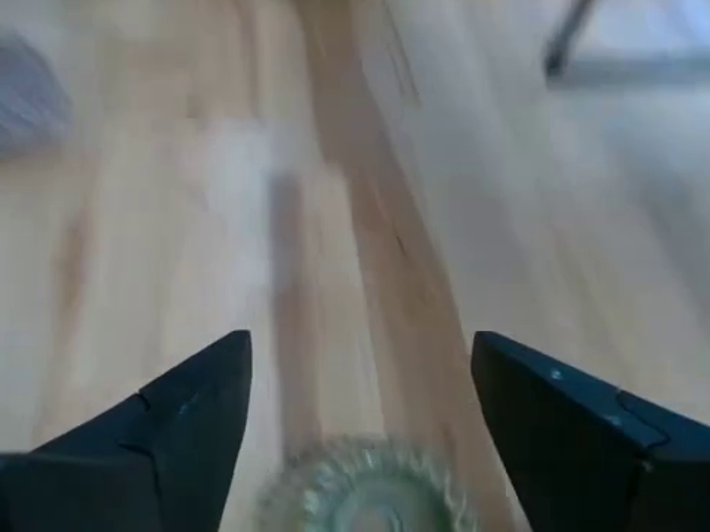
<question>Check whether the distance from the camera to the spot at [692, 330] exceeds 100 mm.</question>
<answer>yep</answer>
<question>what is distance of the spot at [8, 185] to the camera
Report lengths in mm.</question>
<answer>242 mm</answer>
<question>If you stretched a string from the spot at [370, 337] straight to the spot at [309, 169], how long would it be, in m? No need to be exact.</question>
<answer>0.10 m</answer>
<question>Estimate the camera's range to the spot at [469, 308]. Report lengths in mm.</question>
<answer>236 mm</answer>
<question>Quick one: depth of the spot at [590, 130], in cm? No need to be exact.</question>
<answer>31 cm</answer>
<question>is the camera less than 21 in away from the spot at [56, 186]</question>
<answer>yep</answer>
